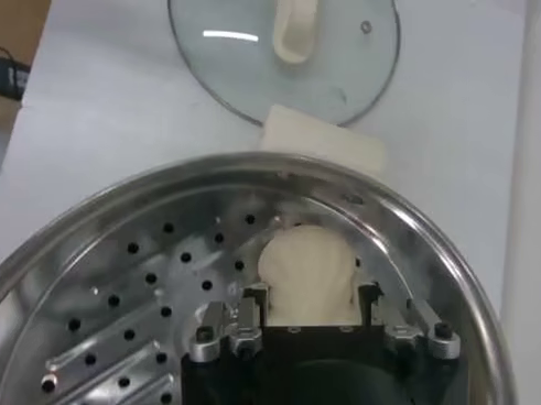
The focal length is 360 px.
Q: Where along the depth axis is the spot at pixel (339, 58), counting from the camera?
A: Around 45.1 cm
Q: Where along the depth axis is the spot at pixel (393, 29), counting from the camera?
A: Around 46.8 cm
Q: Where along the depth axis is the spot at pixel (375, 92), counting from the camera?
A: Around 45.2 cm
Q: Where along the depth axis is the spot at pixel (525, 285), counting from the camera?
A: Around 46.2 cm
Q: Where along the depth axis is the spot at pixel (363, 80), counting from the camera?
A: Around 45.2 cm
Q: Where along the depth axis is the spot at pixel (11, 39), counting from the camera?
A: Around 102.8 cm
